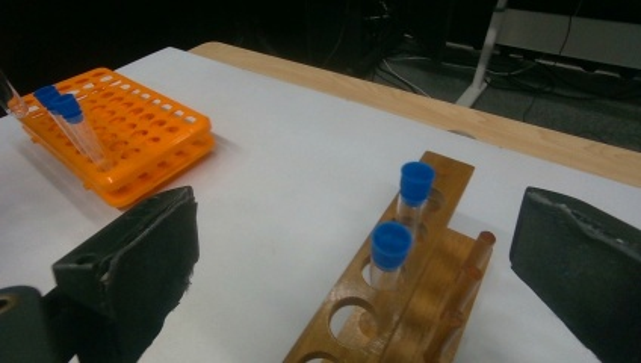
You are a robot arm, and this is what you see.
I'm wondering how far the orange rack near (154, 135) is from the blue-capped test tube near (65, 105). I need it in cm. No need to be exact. ~9 cm.
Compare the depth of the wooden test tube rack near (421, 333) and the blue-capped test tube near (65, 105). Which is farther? The blue-capped test tube.
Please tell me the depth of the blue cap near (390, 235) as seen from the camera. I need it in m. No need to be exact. ~0.14 m.
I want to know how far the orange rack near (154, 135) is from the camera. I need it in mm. ~332 mm.
